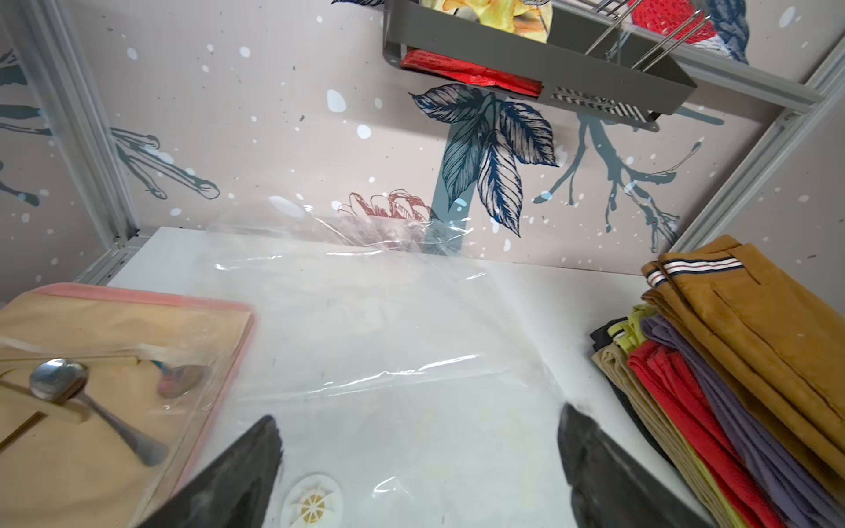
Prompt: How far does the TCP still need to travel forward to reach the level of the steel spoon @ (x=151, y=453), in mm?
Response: around 109 millimetres

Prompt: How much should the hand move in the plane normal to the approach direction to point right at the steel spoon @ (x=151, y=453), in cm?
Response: left: 25.5 centimetres; down: 19.3 centimetres

